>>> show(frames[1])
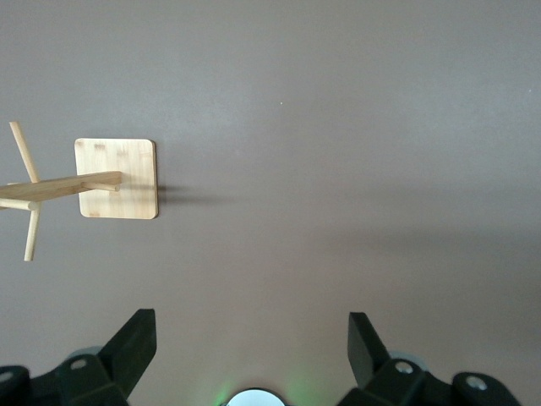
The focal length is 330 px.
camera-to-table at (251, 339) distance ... 711 millimetres.
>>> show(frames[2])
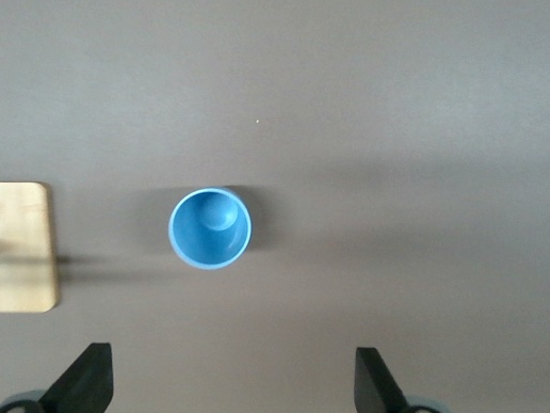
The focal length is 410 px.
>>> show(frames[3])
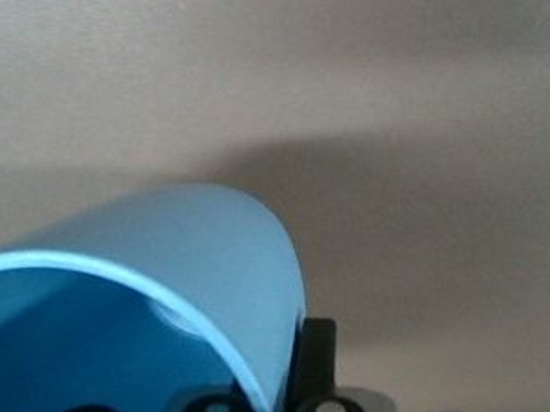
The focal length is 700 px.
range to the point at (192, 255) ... 138 millimetres.
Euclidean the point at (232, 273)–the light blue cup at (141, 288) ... 25 millimetres.
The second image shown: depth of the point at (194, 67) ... 470 millimetres.
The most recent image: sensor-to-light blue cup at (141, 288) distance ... 121 millimetres.
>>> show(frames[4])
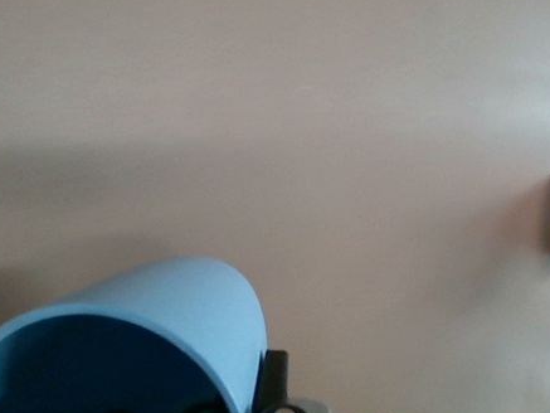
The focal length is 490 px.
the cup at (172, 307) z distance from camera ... 126 millimetres.
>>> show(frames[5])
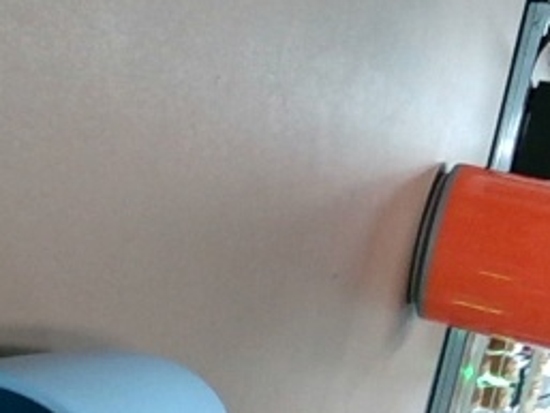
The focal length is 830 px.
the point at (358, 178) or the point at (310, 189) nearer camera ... The point at (310, 189).
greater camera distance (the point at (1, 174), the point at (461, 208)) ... The point at (461, 208).
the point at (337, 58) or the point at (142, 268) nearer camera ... The point at (142, 268).
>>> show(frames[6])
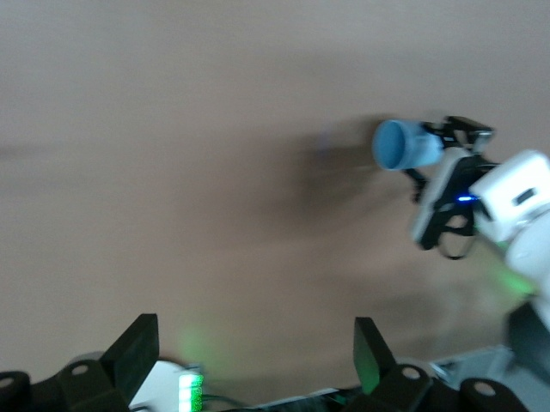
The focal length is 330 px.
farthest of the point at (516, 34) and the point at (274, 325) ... The point at (274, 325).
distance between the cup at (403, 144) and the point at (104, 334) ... 601 millimetres.
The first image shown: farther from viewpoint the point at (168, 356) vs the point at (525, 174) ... The point at (168, 356).
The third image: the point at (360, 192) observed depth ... 239 millimetres.
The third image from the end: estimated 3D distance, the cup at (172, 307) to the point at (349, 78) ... 350 millimetres.
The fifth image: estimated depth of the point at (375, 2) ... 514 millimetres.
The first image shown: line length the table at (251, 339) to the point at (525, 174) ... 641 millimetres.
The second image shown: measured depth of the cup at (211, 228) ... 493 millimetres.
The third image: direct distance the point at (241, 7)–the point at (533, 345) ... 160 millimetres.
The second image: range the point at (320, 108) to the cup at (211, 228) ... 191 millimetres.
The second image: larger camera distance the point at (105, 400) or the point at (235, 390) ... The point at (235, 390).
